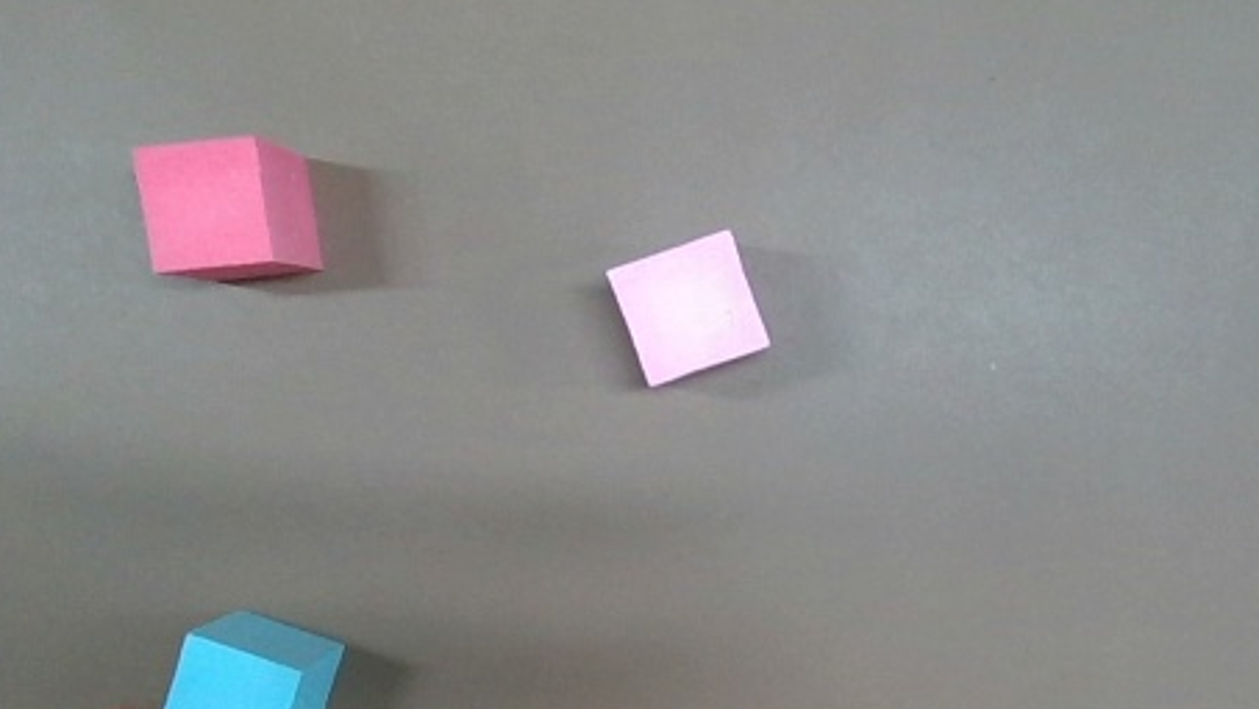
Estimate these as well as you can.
Query: Not the length, the width: how wide is the pink block at <226, 204>? Report lengths in m.
Result: Approx. 0.08 m
Query: Report the depth value at the blue block at <251, 685>. Report lengths in m.
Result: Approx. 0.54 m
Query: What is the distance between the camera and the pink block at <226, 204>? Report lengths in m.
Result: Approx. 0.51 m
Query: what's the real distance the pink block at <226, 204> to the blue block at <251, 685>
Report lengths in m.
Result: Approx. 0.24 m
